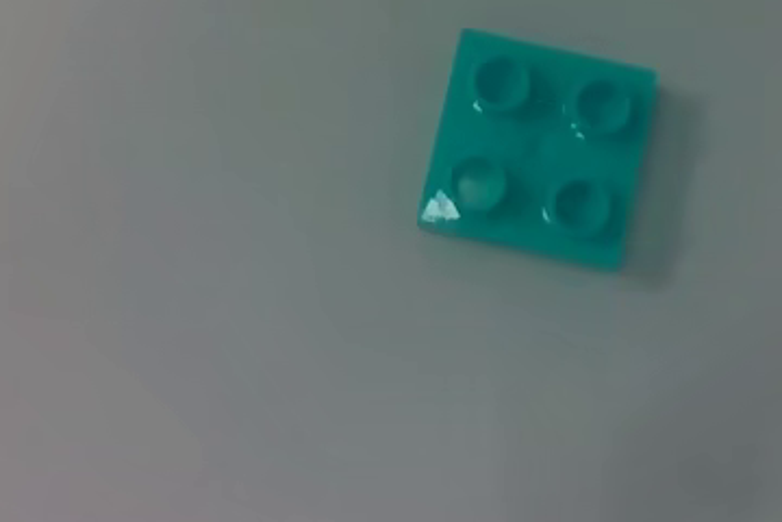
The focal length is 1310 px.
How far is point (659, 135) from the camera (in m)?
0.214
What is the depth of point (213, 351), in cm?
20.7
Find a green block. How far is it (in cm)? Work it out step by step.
Location: (541, 127)
Edge pixels: (439, 127), (640, 173)
Apparent span = √((640 − 439)² + (173 − 127)²) = 206 px
Real span ≈ 3.2 cm
Depth = focal length × real span ÷ apparent span = 1310 × 3.2 ÷ 206 = 20.3 cm
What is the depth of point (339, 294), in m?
0.208
